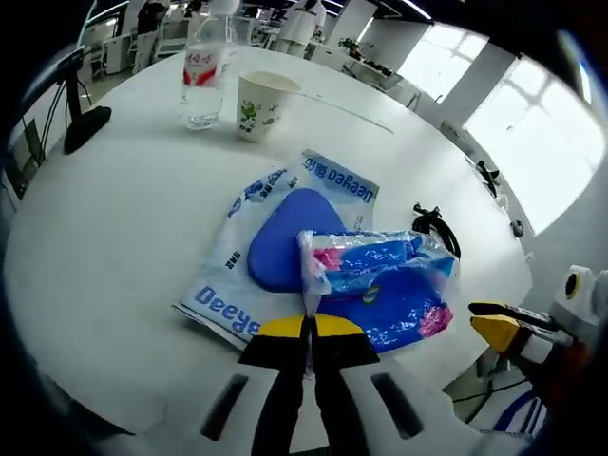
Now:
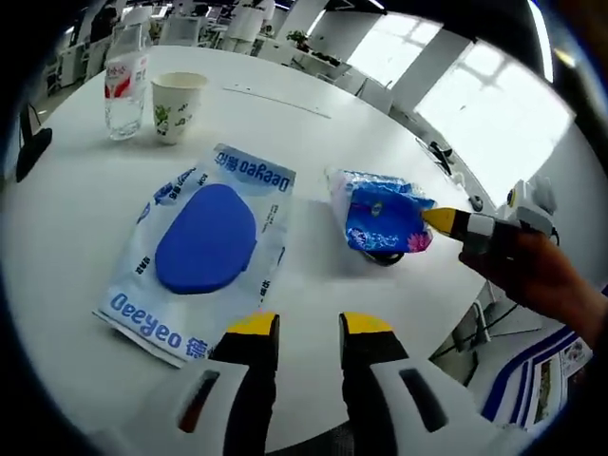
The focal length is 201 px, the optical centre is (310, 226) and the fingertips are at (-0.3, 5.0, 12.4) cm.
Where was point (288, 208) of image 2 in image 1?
[371, 219]
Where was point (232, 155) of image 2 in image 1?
[320, 162]
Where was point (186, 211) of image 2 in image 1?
[279, 211]
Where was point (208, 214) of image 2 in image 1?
[302, 217]
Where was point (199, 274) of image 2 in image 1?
[293, 274]
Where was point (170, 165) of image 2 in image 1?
[254, 162]
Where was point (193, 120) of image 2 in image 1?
[279, 121]
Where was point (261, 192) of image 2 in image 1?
[347, 201]
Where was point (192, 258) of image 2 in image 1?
[287, 258]
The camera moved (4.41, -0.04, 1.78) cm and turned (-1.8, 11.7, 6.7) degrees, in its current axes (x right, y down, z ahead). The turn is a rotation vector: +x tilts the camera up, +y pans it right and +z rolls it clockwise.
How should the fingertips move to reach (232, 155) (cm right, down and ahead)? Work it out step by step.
In image 1: (320, 162)
Lens distortion: too large to triangulate
Estimated depth ≈ 20.2 cm
Right of the camera ≈ -8.7 cm
Down from the camera ≈ -7.9 cm
From the fingertips = (right, down, depth) - fingertips = (-8.7, -7.9, 20.2) - (-0.3, 5.0, 12.4) = (-8.4, -12.9, 7.8) cm
Between the fingers? no
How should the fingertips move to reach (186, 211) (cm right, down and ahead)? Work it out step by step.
In image 1: (279, 211)
Lens distortion: too large to triangulate
Estimated depth ≈ 15.3 cm
Right of the camera ≈ -10.9 cm
Down from the camera ≈ -1.3 cm
From the fingertips = (right, down, depth) - fingertips = (-10.9, -1.3, 15.3) - (-0.3, 5.0, 12.4) = (-10.6, -6.3, 2.9) cm
Between the fingers? no
